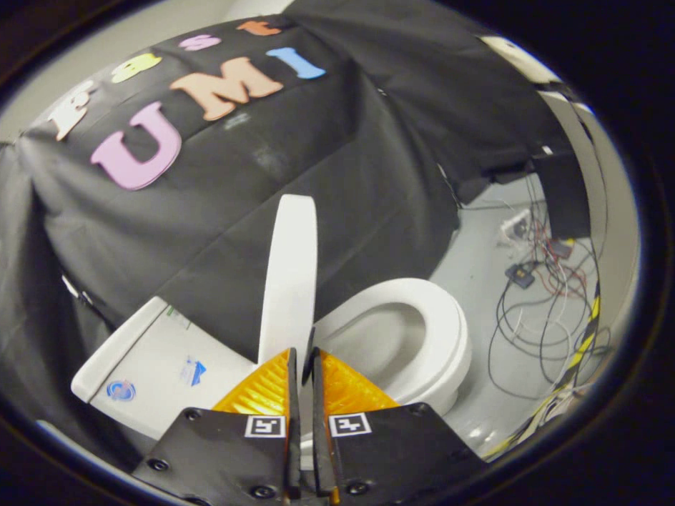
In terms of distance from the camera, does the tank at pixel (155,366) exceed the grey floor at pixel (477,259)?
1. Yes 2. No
2. No
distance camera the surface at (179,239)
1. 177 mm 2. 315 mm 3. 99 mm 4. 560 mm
4. 560 mm
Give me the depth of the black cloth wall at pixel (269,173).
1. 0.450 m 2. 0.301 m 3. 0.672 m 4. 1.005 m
3. 0.672 m
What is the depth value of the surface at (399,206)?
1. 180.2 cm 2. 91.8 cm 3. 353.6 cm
2. 91.8 cm
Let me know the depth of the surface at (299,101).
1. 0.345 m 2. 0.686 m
2. 0.686 m
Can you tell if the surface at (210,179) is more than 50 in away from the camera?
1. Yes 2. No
2. No
